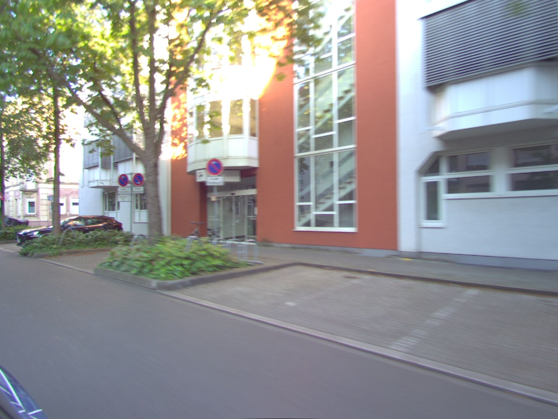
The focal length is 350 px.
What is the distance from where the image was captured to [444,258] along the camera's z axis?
389 inches

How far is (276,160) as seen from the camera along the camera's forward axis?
46.7 feet

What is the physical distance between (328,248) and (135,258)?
666 cm

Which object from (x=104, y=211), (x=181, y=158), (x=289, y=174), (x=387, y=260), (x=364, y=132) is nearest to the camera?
(x=387, y=260)

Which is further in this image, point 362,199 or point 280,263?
point 362,199

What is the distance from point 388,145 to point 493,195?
3321 millimetres

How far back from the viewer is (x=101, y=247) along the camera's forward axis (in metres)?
14.9

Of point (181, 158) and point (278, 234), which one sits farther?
point (181, 158)

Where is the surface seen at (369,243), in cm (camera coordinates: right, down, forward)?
(298, 110, 1144)

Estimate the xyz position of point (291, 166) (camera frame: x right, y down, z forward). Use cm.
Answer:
(49, -163, 1369)

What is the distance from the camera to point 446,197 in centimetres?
1152

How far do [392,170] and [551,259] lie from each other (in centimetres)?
461

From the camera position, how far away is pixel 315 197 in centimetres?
1511

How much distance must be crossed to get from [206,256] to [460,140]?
24.1 ft

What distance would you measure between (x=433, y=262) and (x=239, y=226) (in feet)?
39.6

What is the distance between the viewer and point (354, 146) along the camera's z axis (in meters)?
11.9

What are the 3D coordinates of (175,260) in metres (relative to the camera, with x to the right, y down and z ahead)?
(-2.31, 1.11, 7.79)

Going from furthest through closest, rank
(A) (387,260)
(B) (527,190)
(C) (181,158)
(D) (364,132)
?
(C) (181,158)
(D) (364,132)
(A) (387,260)
(B) (527,190)

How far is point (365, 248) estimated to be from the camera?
37.8ft

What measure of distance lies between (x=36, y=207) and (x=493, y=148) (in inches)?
1768

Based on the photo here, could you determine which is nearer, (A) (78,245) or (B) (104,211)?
(A) (78,245)

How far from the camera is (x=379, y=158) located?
1122 centimetres

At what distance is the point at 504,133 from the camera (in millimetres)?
8737
